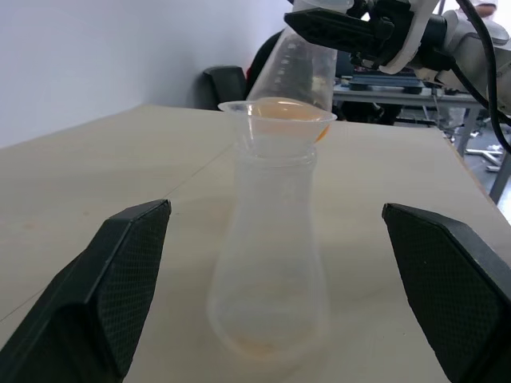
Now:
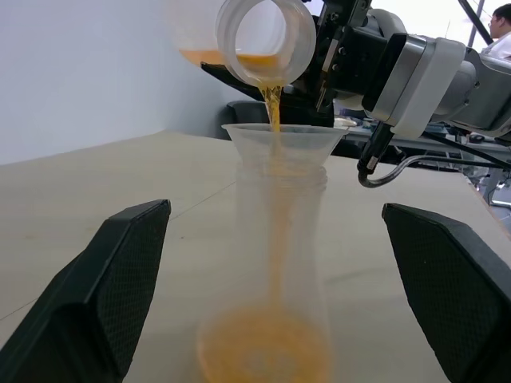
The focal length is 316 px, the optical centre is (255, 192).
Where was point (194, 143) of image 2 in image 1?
[173, 115]
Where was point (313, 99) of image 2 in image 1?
moved
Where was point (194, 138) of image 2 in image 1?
[173, 110]
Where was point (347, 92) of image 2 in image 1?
moved
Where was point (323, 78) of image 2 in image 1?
moved
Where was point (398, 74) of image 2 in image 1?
moved
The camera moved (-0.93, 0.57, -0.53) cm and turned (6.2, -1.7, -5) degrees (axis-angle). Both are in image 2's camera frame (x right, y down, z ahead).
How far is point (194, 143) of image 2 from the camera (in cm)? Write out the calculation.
Match in image 1: (173, 115)
Lens distortion: small
Without the rotation = (173, 115) rotated by (-6.2, 1.7, 5) degrees = (190, 145)
Shift in x = 190 - 194 = -4 px, too small to triangulate
Estimated depth ≈ 82.5 cm
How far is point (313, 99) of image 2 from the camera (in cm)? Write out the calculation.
Match in image 1: it moved, so can't triangulate
Estimated depth ≈ 19.5 cm
